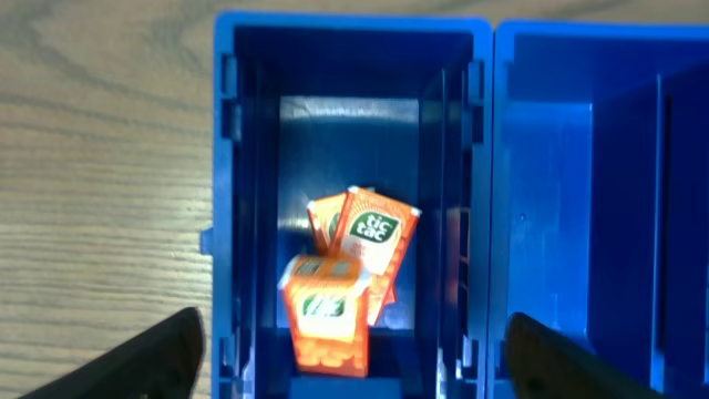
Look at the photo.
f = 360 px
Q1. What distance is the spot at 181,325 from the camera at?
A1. It's 90 mm away.

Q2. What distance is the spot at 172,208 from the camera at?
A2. It's 207 mm away.

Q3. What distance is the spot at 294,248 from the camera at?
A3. It's 207 mm away.

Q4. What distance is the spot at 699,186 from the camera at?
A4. It's 145 mm away.

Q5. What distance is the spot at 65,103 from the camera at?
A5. It's 205 mm away.

